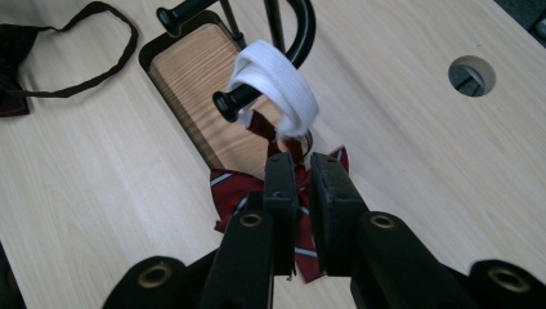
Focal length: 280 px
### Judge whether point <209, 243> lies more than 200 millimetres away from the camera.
Yes

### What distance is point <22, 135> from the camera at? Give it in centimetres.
Approximately 31.9 centimetres.

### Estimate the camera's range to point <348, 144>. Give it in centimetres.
Around 29.4 centimetres.

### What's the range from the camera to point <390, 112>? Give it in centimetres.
It's about 29.9 centimetres away.

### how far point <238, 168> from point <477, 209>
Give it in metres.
About 0.239 metres apart.

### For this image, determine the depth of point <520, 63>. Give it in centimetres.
Depth: 30.2 centimetres.

